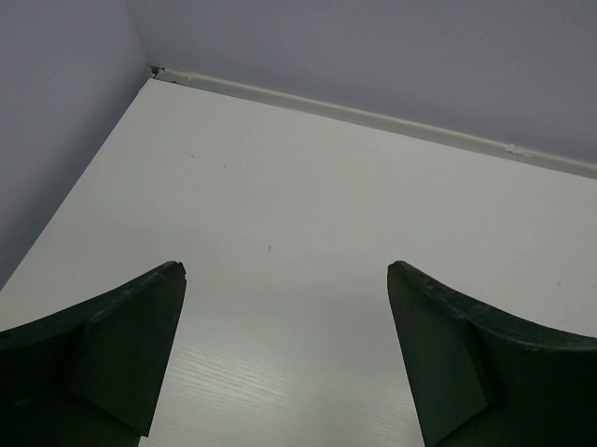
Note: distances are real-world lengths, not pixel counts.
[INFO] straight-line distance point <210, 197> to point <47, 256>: 8.1 inches
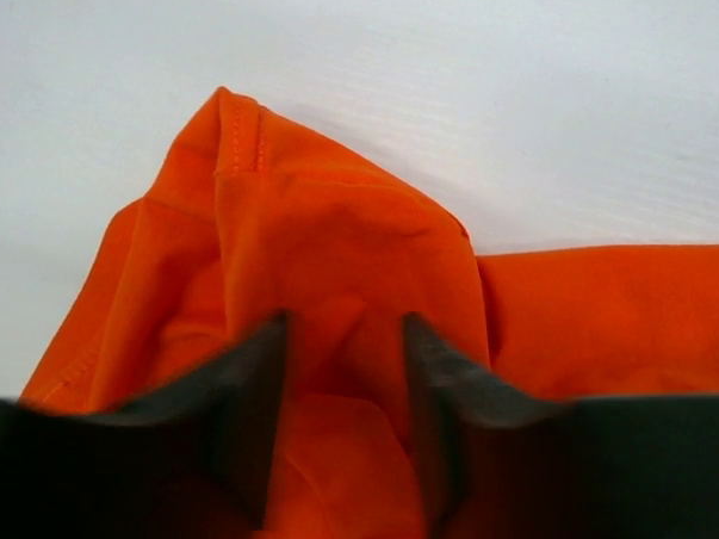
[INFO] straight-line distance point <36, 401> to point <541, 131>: 9.4 inches
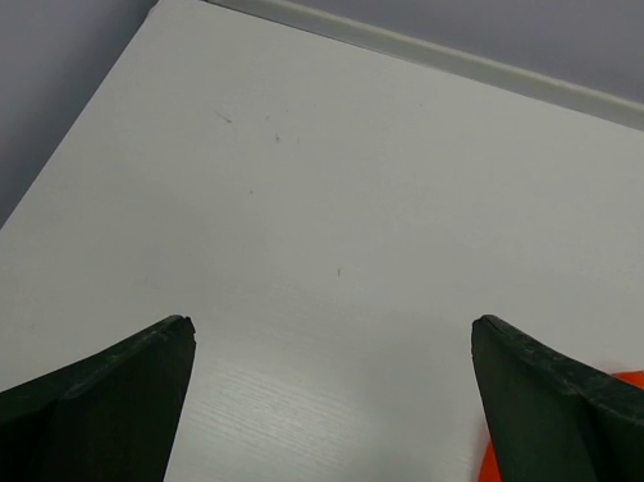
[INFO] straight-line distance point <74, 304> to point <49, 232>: 2.9 inches
